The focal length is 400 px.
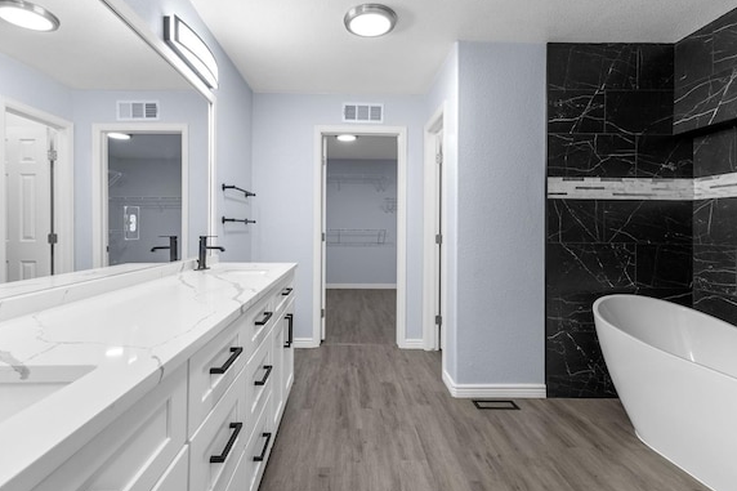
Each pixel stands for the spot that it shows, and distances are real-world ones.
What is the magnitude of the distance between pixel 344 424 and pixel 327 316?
2.88 meters

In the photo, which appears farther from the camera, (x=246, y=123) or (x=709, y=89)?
(x=246, y=123)

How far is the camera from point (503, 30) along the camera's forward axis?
256cm

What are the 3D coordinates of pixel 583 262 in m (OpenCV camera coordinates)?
(1.43, 0.11, 2.76)

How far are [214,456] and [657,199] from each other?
3.07 metres

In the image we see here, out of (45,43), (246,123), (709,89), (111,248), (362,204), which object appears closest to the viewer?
(45,43)

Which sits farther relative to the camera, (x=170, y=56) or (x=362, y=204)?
(x=362, y=204)

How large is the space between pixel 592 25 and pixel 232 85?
96.0 inches

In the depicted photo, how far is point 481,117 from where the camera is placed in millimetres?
2706

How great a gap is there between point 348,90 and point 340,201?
154 inches

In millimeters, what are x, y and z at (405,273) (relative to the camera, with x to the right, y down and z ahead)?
(332, 263, 3727)

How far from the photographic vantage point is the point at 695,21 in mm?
2514

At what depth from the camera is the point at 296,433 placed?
215cm

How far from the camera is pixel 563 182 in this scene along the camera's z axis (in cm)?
275

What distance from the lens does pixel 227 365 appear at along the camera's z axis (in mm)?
1125

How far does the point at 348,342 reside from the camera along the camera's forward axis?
3.95 m

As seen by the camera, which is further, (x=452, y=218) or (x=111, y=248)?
(x=452, y=218)

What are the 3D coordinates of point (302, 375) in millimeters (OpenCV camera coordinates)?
(-503, 979, 3002)

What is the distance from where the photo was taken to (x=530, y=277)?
2759mm

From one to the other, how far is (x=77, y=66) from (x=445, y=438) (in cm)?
231

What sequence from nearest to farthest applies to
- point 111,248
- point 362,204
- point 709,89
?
point 111,248 → point 709,89 → point 362,204

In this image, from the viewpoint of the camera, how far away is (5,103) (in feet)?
3.37

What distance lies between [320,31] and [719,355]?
3.04m
